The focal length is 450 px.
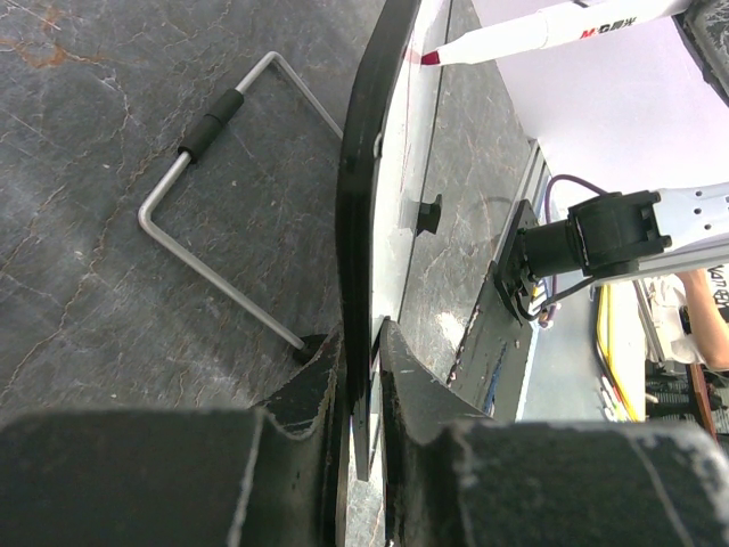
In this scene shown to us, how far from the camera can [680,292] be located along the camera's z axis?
55.05 inches

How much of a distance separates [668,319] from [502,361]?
120.9cm

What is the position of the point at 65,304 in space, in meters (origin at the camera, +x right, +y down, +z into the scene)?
(-0.111, 0.011, 0.160)

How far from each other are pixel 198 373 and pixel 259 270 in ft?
0.203

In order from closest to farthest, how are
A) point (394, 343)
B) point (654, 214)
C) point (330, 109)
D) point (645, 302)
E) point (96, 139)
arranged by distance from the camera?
point (394, 343), point (96, 139), point (330, 109), point (654, 214), point (645, 302)

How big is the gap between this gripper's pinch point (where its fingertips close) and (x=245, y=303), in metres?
0.093

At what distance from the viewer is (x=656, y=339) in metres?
1.399

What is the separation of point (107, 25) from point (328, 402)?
203 millimetres

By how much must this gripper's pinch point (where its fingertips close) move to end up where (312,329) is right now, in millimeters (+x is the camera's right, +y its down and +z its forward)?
(-31, 12, 107)

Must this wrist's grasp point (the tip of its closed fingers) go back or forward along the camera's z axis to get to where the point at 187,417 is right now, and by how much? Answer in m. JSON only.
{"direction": "back", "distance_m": 0.115}

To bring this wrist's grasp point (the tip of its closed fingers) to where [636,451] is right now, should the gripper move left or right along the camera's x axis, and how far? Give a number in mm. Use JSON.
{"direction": "right", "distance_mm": 22}

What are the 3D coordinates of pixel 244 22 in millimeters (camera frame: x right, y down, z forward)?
(-76, -150, 264)

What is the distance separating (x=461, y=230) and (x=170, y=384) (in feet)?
1.077

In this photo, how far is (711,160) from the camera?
70.2cm

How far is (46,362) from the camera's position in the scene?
152 millimetres

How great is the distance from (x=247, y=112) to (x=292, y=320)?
0.393 ft

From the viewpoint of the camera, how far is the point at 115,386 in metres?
0.168

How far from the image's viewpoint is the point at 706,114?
25.97 inches

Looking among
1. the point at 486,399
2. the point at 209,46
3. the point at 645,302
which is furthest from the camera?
the point at 645,302

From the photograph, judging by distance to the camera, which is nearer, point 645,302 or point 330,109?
point 330,109

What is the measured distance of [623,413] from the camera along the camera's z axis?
0.811 metres

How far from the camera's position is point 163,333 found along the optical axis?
18.6 centimetres

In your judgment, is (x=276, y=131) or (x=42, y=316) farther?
(x=276, y=131)

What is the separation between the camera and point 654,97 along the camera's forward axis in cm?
66.3

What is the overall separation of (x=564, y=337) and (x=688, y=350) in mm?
1032

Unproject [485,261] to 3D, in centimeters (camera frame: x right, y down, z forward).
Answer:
(12.3, -1.4, 48.1)

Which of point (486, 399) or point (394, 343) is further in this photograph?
point (486, 399)
